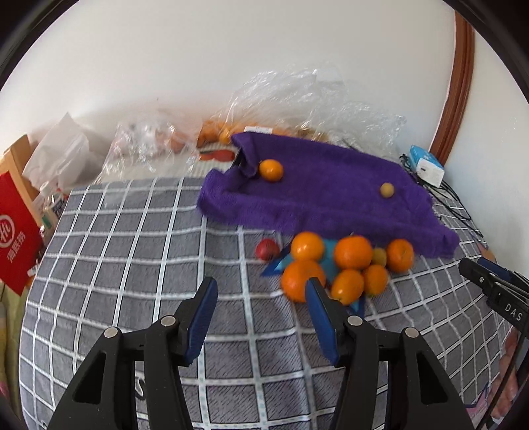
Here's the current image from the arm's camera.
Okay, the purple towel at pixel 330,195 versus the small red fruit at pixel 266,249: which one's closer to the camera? small red fruit
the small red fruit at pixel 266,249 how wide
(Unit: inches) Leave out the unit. 1
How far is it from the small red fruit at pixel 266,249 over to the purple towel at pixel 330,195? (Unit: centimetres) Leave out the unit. 15
